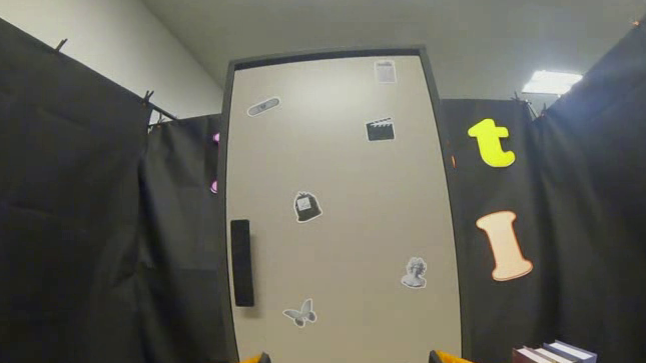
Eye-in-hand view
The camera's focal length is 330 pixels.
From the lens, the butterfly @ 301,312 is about 17.2 in away.
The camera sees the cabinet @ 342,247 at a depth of 18.1 in.
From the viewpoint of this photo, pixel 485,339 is 41.2 in away.
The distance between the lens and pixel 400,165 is 19.0 in.
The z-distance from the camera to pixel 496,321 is 41.7 in.
